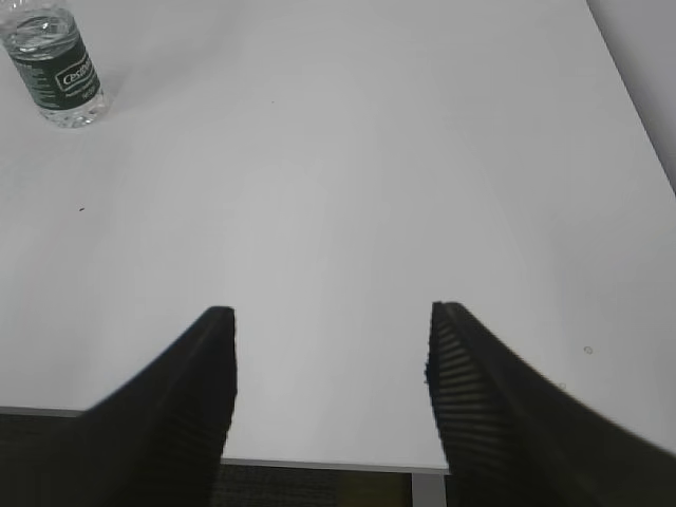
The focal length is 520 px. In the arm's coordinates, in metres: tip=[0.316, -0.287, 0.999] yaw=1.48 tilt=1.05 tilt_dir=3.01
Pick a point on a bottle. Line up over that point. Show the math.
Bottle: at (58, 64)
Where the gripper would land: below the picture
Gap right in the picture ≈ -0.215 m
Gap up in the picture ≈ 0.331 m
Picture right, in the arm's axes = (cos(yaw), sin(yaw)) = (cos(1.48), sin(1.48)) = (0.091, 0.996)
Picture up, in the arm's axes = (-sin(yaw), cos(yaw)) = (-0.996, 0.091)
Move = gap right × picture right + gap up × picture up = -0.215 × (0.091, 0.996) + 0.331 × (-0.996, 0.091) = (-0.349, -0.184) m
Target = tip + move = (0.316, -0.287) + (-0.349, -0.184) = (-0.033, -0.471) m
Distance to move = √((-0.349)² + (-0.184)²) = 0.395 m
Already lined up (within 0.02 m)? 0.395 ≥ 0.02, so no
